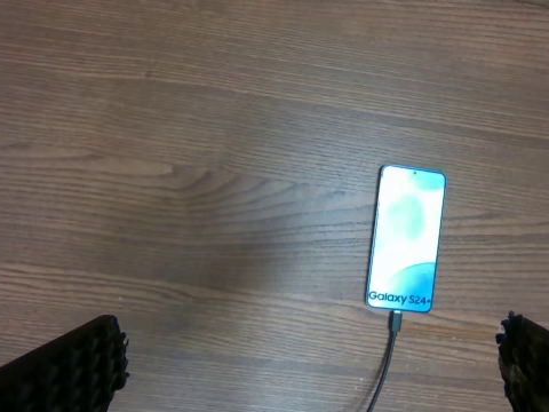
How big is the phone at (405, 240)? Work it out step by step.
Physical size ≈ 15.6 cm
Endpoints: (398, 309), (414, 168)
Size in the image = sqrt((414 - 398)^2 + (309 - 168)^2) = 142 px
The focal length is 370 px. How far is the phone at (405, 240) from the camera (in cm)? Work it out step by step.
Depth = focal length * physical size / size in the image = 370 * 15.6 / 142 = 40.6 cm
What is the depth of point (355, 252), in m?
0.412
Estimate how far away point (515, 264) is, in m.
0.432
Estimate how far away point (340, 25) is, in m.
0.417
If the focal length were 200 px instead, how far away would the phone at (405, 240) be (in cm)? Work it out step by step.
Depth = focal length * physical size / size in the image = 200 * 15.6 / 142 = 22.0 cm
